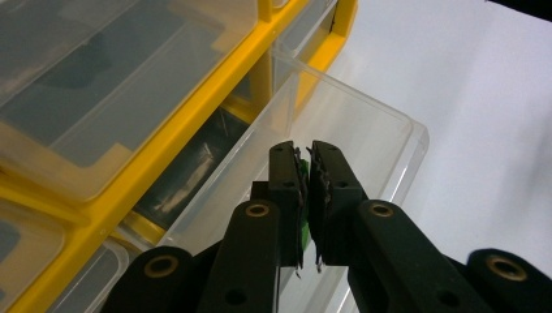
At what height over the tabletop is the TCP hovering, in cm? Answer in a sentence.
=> I'd estimate 11.7 centimetres.
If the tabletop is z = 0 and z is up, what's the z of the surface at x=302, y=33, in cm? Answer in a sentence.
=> It's 9.8 centimetres up.
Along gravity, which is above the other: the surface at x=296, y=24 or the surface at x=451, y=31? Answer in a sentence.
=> The surface at x=296, y=24 is higher.
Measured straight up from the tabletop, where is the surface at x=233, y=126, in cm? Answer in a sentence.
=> It's 1.5 centimetres up.
